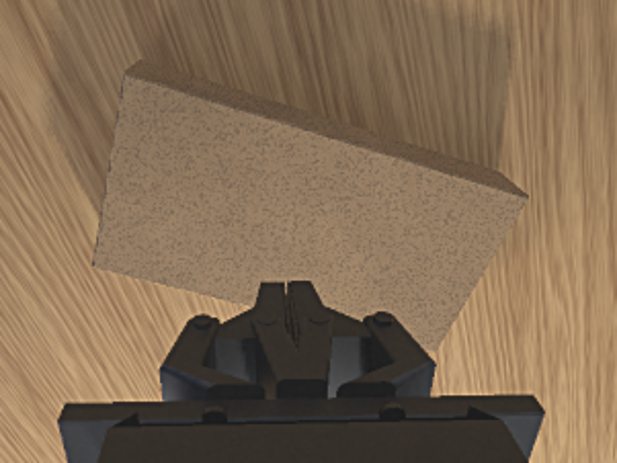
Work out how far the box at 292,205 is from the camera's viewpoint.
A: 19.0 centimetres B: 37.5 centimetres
A
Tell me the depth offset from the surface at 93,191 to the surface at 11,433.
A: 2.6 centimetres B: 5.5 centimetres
B
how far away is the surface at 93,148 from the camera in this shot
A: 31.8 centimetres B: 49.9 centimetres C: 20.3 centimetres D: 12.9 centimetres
C
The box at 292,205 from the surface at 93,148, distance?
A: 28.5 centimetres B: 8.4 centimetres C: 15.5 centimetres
B
